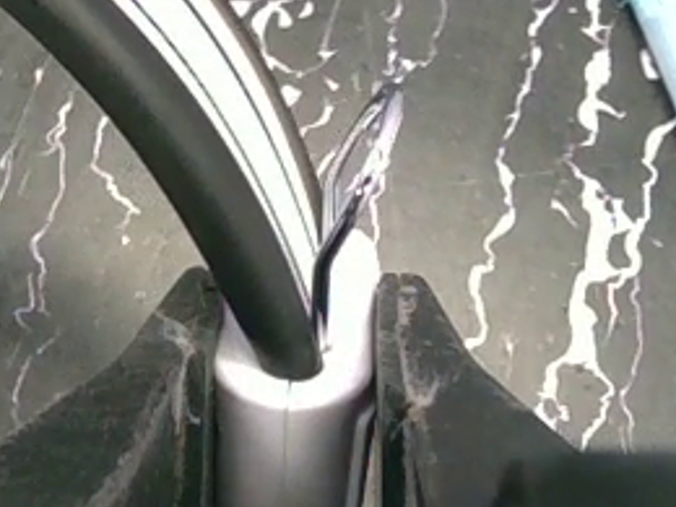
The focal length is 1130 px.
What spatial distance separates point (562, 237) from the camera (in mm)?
380

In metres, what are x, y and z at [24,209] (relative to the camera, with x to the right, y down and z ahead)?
(-0.097, -0.014, 0.351)

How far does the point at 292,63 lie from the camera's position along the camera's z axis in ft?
1.22

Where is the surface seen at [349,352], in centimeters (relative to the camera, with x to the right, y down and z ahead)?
(0.1, 1.0, 12.3)

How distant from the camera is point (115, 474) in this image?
8.3 centimetres

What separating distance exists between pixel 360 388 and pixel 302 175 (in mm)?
24

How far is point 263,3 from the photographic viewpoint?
14.64 inches

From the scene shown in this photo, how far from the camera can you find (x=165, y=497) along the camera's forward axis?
3.92 inches

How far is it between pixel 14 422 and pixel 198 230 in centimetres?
24.9

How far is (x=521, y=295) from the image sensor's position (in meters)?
0.38

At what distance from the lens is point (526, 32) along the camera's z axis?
38.7 cm

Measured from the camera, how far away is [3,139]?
1.155 ft

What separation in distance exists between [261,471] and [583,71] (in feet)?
0.97

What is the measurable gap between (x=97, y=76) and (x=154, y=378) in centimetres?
2.9

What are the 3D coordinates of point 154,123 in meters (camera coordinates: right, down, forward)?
(-0.018, -0.013, 0.109)

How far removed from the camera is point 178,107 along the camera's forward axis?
4.33 inches
